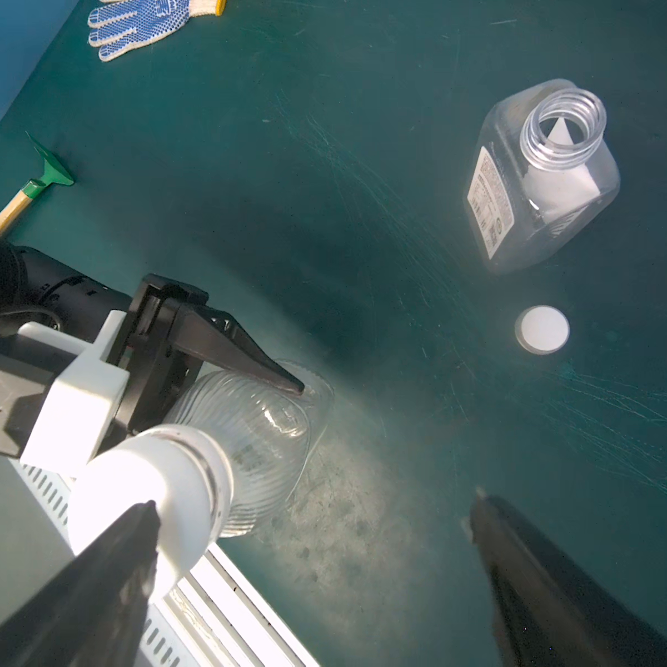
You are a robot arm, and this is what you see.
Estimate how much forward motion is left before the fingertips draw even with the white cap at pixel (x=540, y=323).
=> 23.3 centimeters in the pointing direction.
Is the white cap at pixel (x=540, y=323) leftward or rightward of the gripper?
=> The white cap at pixel (x=540, y=323)? right.
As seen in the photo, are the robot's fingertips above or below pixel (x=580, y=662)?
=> In the photo, the robot's fingertips are above pixel (x=580, y=662).
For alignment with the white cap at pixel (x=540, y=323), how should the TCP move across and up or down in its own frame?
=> Shift 19.7 centimeters right and 6.9 centimeters down.
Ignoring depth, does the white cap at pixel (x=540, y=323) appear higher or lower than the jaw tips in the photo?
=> In the photo, the white cap at pixel (x=540, y=323) appears higher than the jaw tips.
